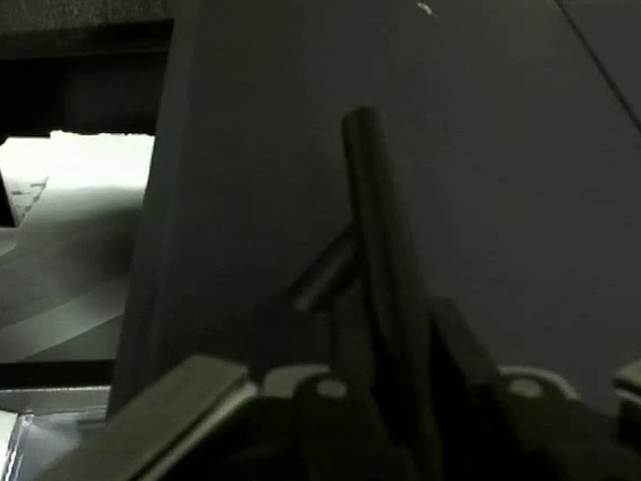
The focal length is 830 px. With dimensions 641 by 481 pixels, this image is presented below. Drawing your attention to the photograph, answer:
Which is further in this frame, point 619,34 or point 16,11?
point 16,11

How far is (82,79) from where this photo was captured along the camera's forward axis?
0.68 meters

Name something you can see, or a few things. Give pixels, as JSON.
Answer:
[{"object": "door", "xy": [309, 8]}]

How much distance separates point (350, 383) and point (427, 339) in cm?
3.1

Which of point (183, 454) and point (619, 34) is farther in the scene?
point (619, 34)

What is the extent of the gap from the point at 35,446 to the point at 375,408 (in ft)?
1.13

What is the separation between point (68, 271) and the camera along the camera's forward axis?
0.74 m

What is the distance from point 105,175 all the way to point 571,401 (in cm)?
61.6

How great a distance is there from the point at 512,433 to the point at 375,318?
0.162 ft

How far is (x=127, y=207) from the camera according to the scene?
708 millimetres

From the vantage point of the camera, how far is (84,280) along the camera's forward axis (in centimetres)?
74.8

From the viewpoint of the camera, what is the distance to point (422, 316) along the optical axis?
0.16 m

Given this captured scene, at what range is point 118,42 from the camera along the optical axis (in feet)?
2.80

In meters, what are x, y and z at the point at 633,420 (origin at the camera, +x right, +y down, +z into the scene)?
(0.045, 0.026, 0.124)

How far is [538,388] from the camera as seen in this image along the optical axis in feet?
0.43

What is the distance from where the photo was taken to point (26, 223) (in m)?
0.72

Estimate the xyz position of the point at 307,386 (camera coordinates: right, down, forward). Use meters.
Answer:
(-0.002, 0.022, 0.127)
